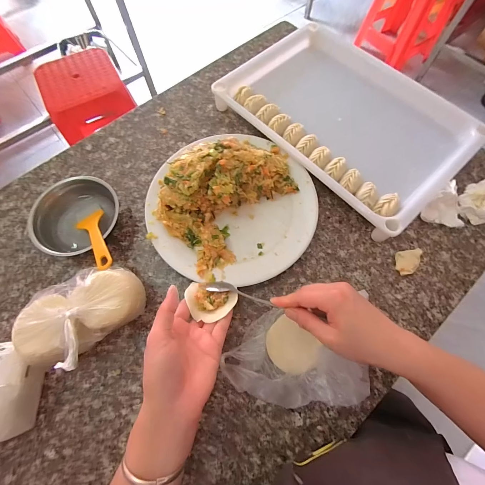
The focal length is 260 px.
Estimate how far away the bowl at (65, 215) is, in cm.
37.8
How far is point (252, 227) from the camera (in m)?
0.316
